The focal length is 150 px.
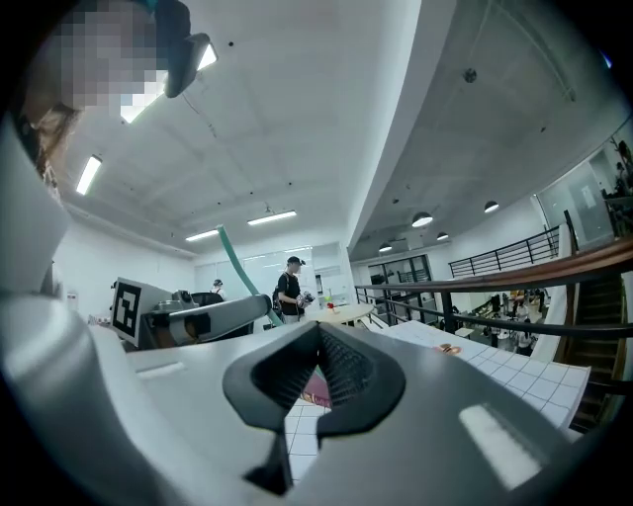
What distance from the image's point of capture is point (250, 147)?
7.767 feet

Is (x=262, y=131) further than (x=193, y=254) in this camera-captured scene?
No

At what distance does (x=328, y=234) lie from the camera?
439.7 centimetres

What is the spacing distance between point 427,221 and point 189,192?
5875 mm

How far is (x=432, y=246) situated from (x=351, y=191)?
536.9 centimetres

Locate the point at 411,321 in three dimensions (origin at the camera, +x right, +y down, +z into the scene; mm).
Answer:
(641, 498, 878)

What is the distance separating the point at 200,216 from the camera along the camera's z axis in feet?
13.00

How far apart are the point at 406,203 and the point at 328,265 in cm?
315.8

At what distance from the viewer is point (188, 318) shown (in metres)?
0.09

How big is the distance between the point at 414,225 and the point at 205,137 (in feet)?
15.34

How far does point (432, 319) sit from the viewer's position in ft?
14.02

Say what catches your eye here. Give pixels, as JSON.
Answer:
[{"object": "straw", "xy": [234, 262]}]

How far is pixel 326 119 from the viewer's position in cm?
206.6

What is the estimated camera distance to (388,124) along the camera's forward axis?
0.89 metres

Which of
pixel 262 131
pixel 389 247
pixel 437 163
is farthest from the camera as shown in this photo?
pixel 389 247

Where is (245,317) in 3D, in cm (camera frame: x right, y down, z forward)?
(-7.0, 6.5, 12.7)

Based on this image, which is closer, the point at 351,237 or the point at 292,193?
the point at 351,237

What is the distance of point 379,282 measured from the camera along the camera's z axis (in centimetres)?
554.1
